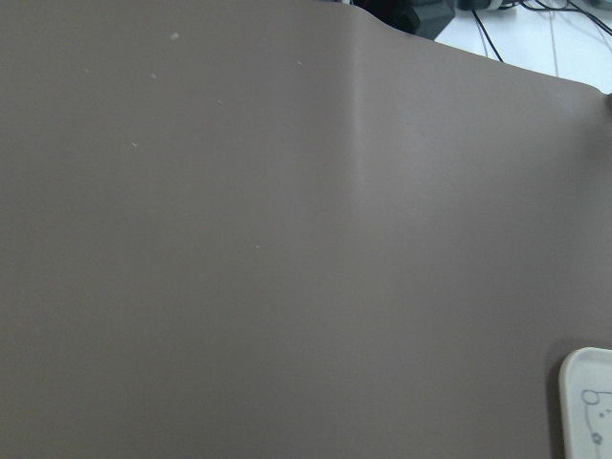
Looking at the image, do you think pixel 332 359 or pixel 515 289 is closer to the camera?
pixel 332 359

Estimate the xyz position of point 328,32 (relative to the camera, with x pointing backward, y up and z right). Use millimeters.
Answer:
(-420, 188, 21)

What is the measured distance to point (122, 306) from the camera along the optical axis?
30.7cm

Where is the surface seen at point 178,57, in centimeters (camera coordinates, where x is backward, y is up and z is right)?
(-37.0, 14.5, -10.6)

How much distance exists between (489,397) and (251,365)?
0.198 meters

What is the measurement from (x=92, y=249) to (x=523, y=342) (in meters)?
0.357

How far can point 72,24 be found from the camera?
35.2 centimetres

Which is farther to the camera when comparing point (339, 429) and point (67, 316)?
point (339, 429)

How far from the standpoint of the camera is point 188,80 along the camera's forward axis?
1.203ft

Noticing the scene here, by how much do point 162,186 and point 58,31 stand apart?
0.151 m

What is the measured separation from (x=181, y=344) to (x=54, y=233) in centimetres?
11.6

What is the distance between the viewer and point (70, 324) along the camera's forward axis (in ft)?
0.967

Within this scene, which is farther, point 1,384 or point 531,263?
point 531,263

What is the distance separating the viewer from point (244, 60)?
387 mm

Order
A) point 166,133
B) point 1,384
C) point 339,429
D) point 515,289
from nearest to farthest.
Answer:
point 1,384, point 339,429, point 166,133, point 515,289

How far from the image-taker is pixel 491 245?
40.5 cm

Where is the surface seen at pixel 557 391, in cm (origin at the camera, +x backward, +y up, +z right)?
(-38.1, -13.7, 21.5)

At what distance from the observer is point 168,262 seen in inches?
12.72

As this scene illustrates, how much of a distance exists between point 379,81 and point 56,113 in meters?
0.276

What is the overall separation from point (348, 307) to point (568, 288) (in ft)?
0.728

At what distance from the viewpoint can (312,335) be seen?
13.28 inches

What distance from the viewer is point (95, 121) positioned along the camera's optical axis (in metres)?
0.337

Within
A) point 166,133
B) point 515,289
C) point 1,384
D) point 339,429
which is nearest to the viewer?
point 1,384
